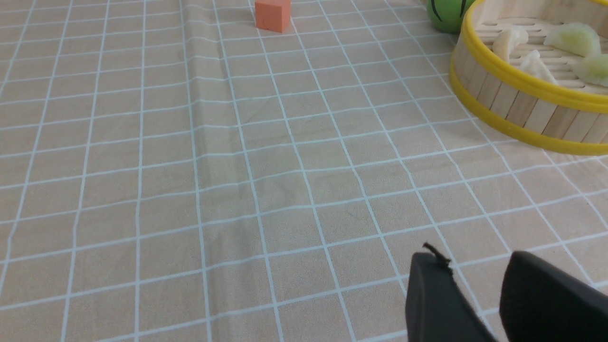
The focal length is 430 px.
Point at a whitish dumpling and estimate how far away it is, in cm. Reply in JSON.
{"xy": [575, 38], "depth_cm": 47.7}
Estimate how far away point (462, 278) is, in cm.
33.0
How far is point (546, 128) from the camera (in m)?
0.412
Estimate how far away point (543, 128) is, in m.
0.414
